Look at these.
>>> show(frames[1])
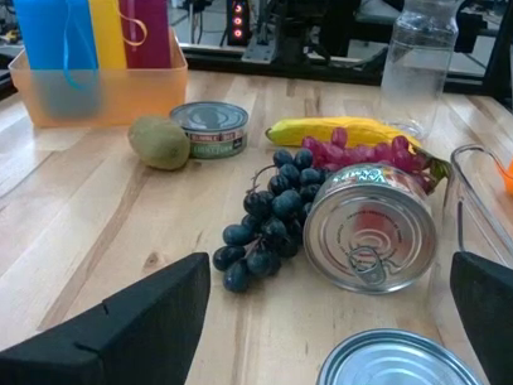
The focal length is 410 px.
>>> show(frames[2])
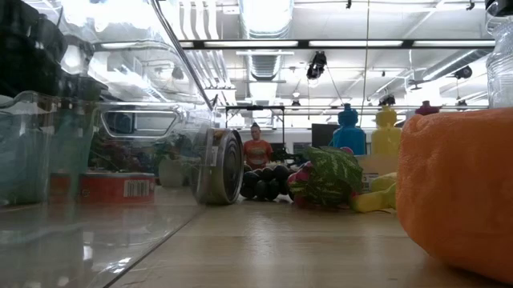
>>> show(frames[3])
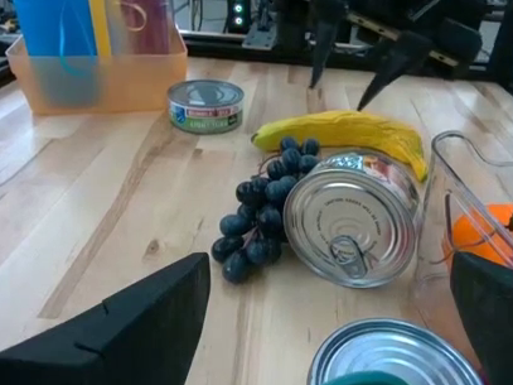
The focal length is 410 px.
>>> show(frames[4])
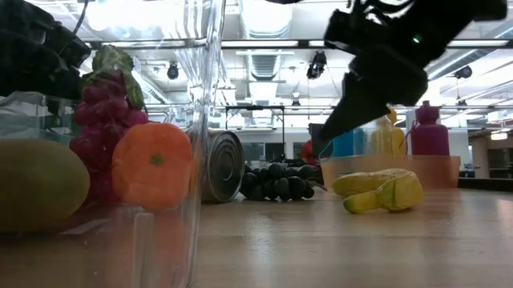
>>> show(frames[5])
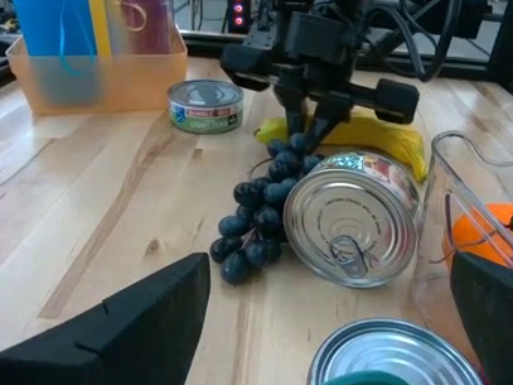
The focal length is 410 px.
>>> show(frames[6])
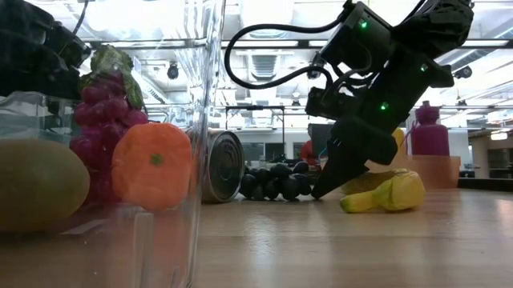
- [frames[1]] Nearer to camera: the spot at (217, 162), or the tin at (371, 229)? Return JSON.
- {"answer": "tin at (371, 229)"}
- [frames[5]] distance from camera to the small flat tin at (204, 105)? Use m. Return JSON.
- {"answer_m": 0.453}
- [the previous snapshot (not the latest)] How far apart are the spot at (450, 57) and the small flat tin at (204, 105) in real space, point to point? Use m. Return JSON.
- {"answer_m": 0.524}
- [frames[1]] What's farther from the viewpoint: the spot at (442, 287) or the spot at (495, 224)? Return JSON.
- {"answer": "spot at (495, 224)"}
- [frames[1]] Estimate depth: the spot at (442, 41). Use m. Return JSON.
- {"answer_m": 0.443}
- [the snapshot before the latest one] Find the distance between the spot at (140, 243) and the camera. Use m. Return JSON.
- {"answer_m": 0.307}
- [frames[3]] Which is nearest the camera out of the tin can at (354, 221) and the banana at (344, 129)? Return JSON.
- {"answer": "tin can"}
